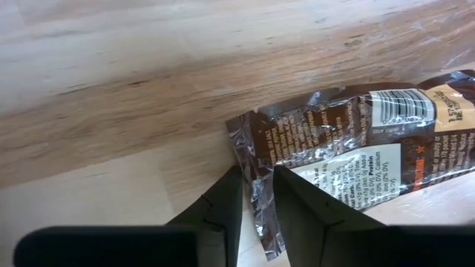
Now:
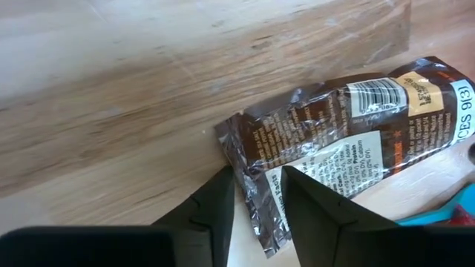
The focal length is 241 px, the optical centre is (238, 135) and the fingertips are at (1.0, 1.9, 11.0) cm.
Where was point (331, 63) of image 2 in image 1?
[410, 65]
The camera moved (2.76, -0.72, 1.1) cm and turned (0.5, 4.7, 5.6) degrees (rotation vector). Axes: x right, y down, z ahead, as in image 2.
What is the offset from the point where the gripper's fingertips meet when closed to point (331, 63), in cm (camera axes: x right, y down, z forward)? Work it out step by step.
In image 1: (410, 65)
Lens distortion: small
With the camera's turn undone = (410, 65) rotated by (-0.5, -4.7, -5.6) degrees = (374, 56)
Disparity in x = 374 − 331 = 43 px
Pixels from centre = 374 − 238 = 136 px
Depth = (focal length × move right − pixels from centre × move ahead) ÷ disparity = (241 × 2.76 − 136 × 1.1) ÷ 43 = (665.16 − 149.6) ÷ 43 = 515.56 ÷ 43 = 12.0 cm
Right of the camera = (x − centre x) × depth ÷ focal length = (331 − 238) × 12.0 ÷ 241 = 4.6 cm
Down from the camera = (y − centre y) × depth ÷ focal length = (63 − 135) × 12.0 ÷ 241 = -3.6 cm
From the fingertips = (right, down, depth) − fingertips = (4.6, -3.6, 12.0) − (1.0, 1.9, 11.0) = (3.6, -5.5, 1.0) cm
Would closing now pinch that exact spot? no
